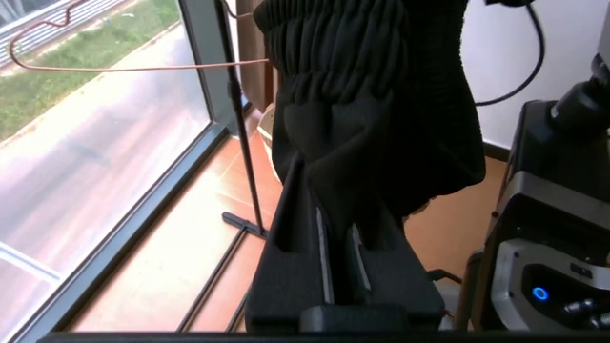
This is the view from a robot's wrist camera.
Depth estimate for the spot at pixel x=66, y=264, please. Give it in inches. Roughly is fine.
48 inches
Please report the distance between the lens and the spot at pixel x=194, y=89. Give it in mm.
1489 millimeters
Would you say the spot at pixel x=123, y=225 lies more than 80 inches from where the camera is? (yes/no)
no
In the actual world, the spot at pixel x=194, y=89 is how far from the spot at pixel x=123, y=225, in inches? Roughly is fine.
28 inches
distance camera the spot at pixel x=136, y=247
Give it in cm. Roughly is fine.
132 centimeters
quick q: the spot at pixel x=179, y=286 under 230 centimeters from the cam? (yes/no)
yes
